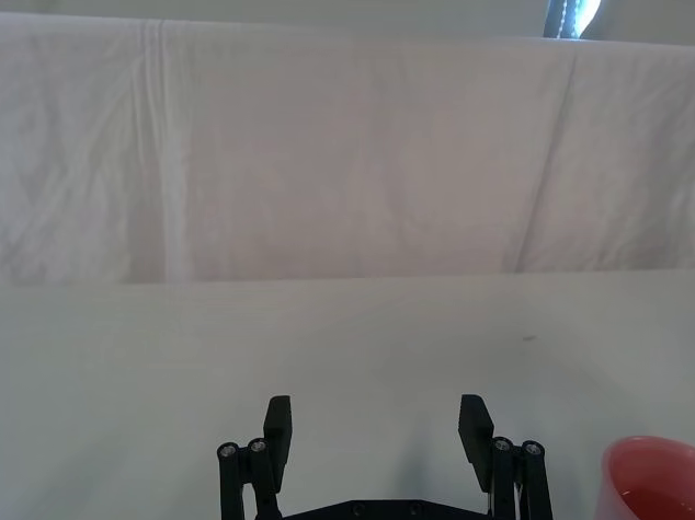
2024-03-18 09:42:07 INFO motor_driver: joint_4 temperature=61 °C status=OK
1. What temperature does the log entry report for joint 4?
The log entry reports a temperature of 61 °C for joint 4.
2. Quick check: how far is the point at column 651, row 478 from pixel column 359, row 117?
0.446 m
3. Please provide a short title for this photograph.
Open Gripper Above a White Surface
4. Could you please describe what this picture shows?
The picture shows a black two-fingered gripper over a plain white surface, with a reddish-pink container partly visible at the lower right and a pale cloth hanging across the background.
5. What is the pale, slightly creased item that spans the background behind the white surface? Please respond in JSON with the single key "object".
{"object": "cloth sheet"}
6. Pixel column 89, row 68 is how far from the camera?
0.478 m
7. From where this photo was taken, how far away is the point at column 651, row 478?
0.246 m
